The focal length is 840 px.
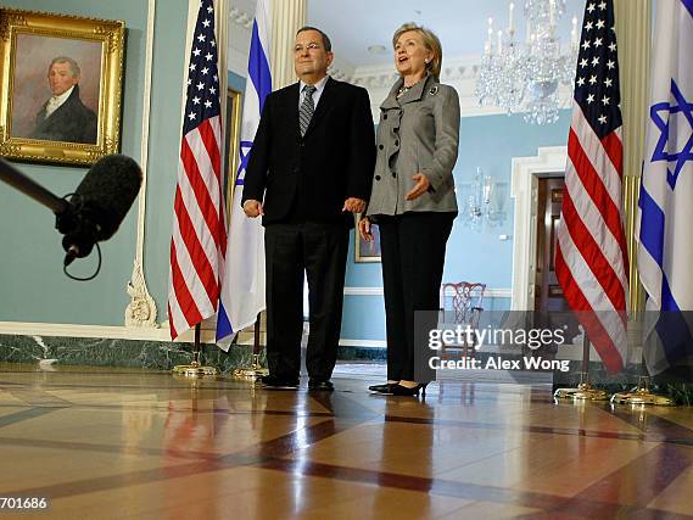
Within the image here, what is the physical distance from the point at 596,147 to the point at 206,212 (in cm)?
229

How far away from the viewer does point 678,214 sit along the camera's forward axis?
12.9 ft

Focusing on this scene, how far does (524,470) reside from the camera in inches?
66.3

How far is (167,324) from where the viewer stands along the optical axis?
217 inches

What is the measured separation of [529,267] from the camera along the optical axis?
1076 centimetres

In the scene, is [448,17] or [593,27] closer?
[593,27]

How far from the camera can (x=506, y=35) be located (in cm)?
1012

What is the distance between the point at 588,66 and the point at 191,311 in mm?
2634

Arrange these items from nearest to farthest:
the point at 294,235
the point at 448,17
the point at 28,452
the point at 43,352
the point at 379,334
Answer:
the point at 28,452, the point at 294,235, the point at 43,352, the point at 448,17, the point at 379,334

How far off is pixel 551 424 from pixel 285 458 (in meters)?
1.30

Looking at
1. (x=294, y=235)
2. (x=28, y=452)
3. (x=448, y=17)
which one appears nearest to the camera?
(x=28, y=452)

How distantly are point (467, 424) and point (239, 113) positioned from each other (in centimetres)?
594

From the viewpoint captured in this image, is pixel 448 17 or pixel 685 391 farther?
pixel 448 17

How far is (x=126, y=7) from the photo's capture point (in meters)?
5.84

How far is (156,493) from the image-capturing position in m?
1.27

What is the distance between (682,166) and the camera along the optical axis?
13.0ft

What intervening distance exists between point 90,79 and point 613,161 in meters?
3.53

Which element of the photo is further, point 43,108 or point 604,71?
point 43,108

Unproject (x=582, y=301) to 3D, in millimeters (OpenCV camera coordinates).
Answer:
(1155, 202, 4085)

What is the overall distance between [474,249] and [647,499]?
9829 mm

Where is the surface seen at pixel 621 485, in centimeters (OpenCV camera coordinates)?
(51, 42, 155)

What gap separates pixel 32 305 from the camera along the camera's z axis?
5576 mm

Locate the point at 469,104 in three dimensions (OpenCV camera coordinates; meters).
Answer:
(1.67, -2.12, 11.36)
